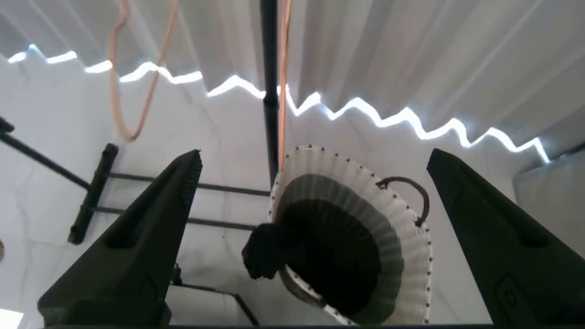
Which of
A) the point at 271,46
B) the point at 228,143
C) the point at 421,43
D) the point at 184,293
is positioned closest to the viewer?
the point at 271,46

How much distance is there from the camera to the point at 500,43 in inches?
36.75

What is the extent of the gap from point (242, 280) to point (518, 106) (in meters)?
1.269

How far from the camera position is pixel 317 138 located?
131.2cm

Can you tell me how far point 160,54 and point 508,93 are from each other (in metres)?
1.463

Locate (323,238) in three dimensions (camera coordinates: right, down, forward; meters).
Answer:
(0.117, 0.258, 1.048)

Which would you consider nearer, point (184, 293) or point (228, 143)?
point (184, 293)

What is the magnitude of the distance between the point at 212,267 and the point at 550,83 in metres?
1.371

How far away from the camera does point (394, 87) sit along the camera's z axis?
1263 mm

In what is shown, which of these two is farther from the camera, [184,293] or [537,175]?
[537,175]

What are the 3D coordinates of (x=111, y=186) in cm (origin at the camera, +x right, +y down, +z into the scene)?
(-71.3, 8.6, 117.3)

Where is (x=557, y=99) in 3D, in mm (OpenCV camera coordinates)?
(987, -244, 1077)

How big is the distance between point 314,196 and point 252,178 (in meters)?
0.316

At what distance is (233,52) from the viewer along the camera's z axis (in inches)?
50.91

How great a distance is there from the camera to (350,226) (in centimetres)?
102.3

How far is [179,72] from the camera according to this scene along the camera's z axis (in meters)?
1.413

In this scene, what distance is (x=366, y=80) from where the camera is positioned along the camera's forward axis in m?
1.273

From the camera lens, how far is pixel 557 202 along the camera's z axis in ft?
3.607

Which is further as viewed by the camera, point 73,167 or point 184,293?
point 73,167

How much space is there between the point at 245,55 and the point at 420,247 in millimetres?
1036

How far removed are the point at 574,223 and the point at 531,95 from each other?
0.482 metres

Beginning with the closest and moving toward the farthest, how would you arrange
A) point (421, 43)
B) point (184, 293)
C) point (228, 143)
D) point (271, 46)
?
point (271, 46), point (184, 293), point (421, 43), point (228, 143)

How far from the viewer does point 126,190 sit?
117.1cm
